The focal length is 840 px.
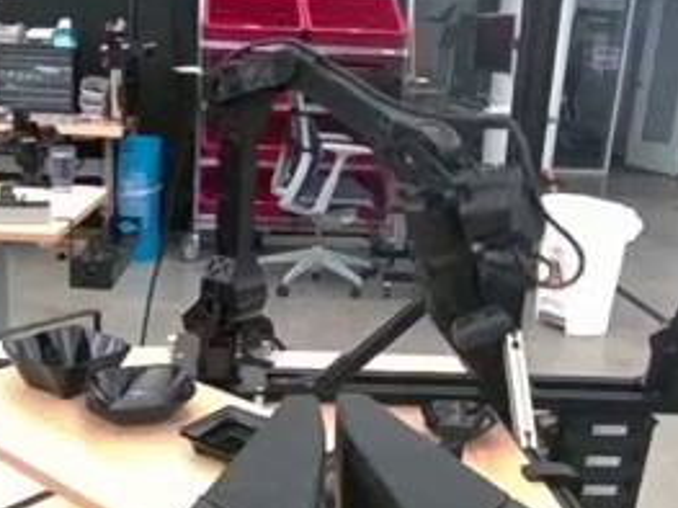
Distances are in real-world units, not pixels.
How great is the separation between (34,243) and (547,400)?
1.440 m

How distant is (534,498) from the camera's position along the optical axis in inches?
35.02

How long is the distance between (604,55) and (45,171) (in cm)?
391.4

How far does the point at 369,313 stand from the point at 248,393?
10.006 feet

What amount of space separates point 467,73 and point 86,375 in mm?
4533

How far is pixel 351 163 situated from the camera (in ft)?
14.926

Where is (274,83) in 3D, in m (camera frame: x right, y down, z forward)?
(-0.074, -0.187, 0.930)

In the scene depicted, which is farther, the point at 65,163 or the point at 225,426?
the point at 65,163

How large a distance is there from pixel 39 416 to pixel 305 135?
154.28 inches

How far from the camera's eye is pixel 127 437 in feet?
2.037

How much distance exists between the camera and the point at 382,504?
82mm

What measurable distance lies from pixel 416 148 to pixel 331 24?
13.506 ft

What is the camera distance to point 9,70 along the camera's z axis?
4680mm

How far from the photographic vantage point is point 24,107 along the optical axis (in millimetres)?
4725

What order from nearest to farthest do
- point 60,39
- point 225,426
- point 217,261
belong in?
point 225,426, point 217,261, point 60,39

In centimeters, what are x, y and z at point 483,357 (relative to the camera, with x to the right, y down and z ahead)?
(15.1, 11.1, 90.6)

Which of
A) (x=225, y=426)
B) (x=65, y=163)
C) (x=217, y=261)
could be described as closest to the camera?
(x=225, y=426)

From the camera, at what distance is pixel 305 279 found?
4.588 meters

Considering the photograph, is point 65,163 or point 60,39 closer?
point 65,163

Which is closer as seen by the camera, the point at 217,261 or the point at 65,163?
the point at 217,261

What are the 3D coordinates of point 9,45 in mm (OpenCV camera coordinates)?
(-1896, -1197, 4665)

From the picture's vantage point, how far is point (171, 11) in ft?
15.846

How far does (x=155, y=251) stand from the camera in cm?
448.6
